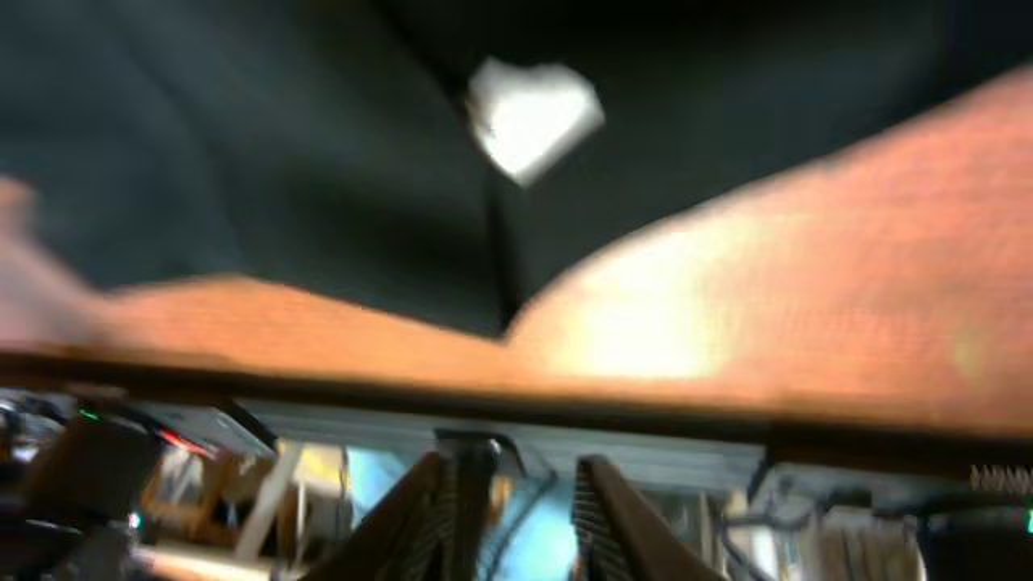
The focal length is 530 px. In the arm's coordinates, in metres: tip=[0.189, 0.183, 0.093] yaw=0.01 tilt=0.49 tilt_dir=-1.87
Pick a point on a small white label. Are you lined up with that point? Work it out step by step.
Small white label: at (533, 110)
Spot straight below the gripper: (568, 143)
Offset right in the image ≈ -0.011 m
Offset up in the image ≈ 0.010 m
Image right, in the arm's axes = (cos(yaw), sin(yaw)) = (cos(0.01), sin(0.01)) = (1.000, 0.010)
Image up, in the arm's axes = (-sin(yaw), cos(yaw)) = (-0.010, 1.000)
Move = offset right * image right + offset up * image up = -0.011 * (1.000, 0.010) + 0.010 * (-0.010, 1.000) = (-0.011, 0.010) m
Target = tip + move = (0.189, 0.183) + (-0.011, 0.010) = (0.178, 0.193) m
Distance to move = sqrt((-0.011)^2 + 0.010^2) = 0.015 m
Lined up (within 0.02 m)? 0.015 < 0.02, so yes
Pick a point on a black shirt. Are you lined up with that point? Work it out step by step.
Black shirt: at (242, 146)
Spot straight below the gripper: (568, 143)
Offset right in the image ≈ -0.113 m
Offset up in the image ≈ -0.015 m
Image right, in the arm's axes = (cos(yaw), sin(yaw)) = (cos(0.01), sin(0.01)) = (1.000, 0.010)
Image up, in the arm's axes = (-sin(yaw), cos(yaw)) = (-0.010, 1.000)
Move = offset right * image right + offset up * image up = -0.113 * (1.000, 0.010) + (-0.015) * (-0.010, 1.000) = (-0.113, -0.016) m
Target = tip + move = (0.189, 0.183) + (-0.113, -0.016) = (0.076, 0.167) m
Distance to move = sqrt((-0.113)^2 + (-0.016)^2) = 0.114 m
Lined up (within 0.02 m)? 0.114 >= 0.02, so no
